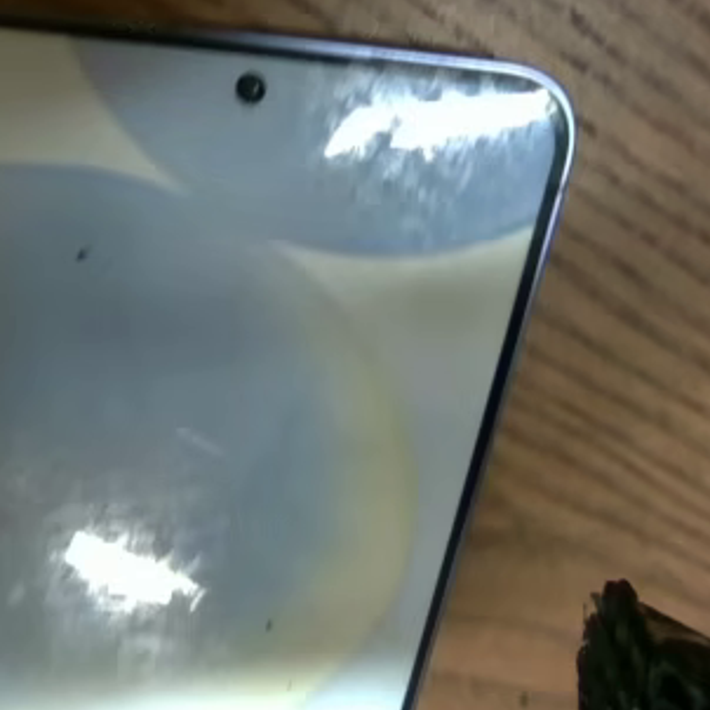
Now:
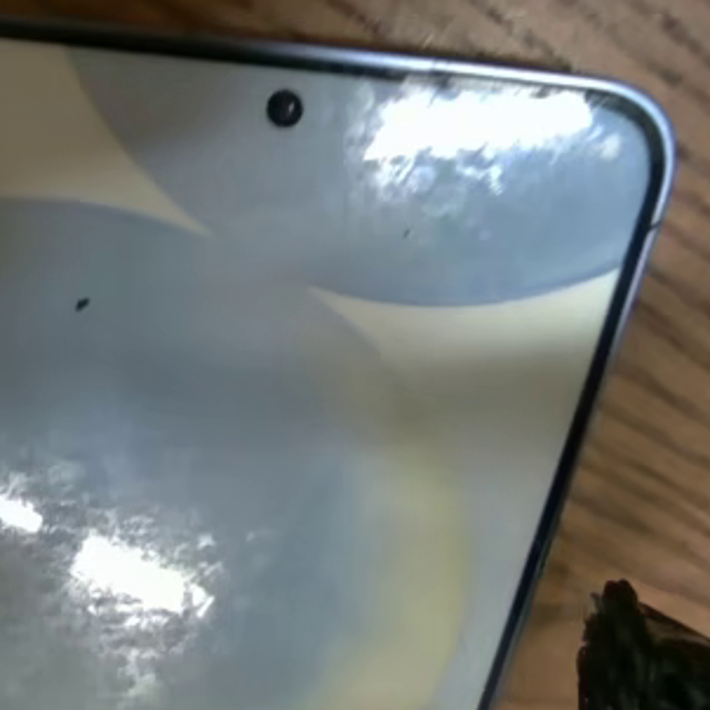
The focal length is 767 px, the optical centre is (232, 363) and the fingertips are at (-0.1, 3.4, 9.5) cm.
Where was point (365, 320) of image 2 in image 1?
[321, 271]
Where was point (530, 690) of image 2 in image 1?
[478, 607]
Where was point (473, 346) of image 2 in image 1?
[412, 294]
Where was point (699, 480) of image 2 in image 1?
[616, 416]
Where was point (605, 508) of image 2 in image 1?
[535, 442]
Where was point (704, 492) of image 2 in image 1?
[620, 427]
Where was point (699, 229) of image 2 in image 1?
[609, 195]
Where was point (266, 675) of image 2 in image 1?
[243, 590]
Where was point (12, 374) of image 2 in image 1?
[24, 321]
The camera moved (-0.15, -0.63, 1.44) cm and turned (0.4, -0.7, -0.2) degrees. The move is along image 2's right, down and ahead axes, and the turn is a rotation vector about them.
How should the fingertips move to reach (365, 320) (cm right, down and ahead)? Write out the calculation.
In image 1: (321, 271)
Lens distortion: small
With the camera's turn undone = (321, 271) rotated by (-0.4, 0.7, 0.2) degrees = (331, 277)
Disparity in y = 277 - 320 = -43 px
Pixels from centre = 277 - 363 = -86 px
Depth = (focal length * move down - pixels from centre * move ahead) / disparity = (767 * (-0.63) - (-86) * 1.44) / (-43) = (-483.21 - (-123.84)) / (-43) = -359.37 / (-43) = 8.4 cm
Right of the camera = (x - centre x) * depth / focal length = (365 - 232) * 8.4 / 767 = 1.5 cm
Down from the camera = (y - centre y) * depth / focal length = (320 - 363) * 8.4 / 767 = -0.5 cm
Offset = (right, down, depth) - fingertips = (1.5, -0.5, 8.4) - (-0.1, 3.4, 9.5) = (1.6, -3.9, -1.1) cm
Between the fingers? no
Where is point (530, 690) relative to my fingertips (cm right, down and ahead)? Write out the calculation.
In image 1: (478, 607)
Lens distortion: small
With the camera's turn undone = (478, 607) rotated by (-0.4, 0.7, 0.2) degrees = (488, 615)
Disparity in y = 615 - 690 = -75 px
Pixels from centre = 615 - 363 = 252 px
Depth = (focal length * move down - pixels from centre * move ahead) / disparity = (767 * (-0.63) - 252 * 1.44) / (-75) = (-483.21 - 362.88) / (-75) = -846.09 / (-75) = 11.3 cm
Right of the camera = (x - centre x) * depth / focal length = (530 - 232) * 11.3 / 767 = 4.4 cm
Down from the camera = (y - centre y) * depth / focal length = (690 - 363) * 11.3 / 767 = 4.8 cm
Offset = (right, down, depth) - fingertips = (4.4, 4.8, 11.3) - (-0.1, 3.4, 9.5) = (4.5, 1.4, 1.8) cm
Between the fingers? no
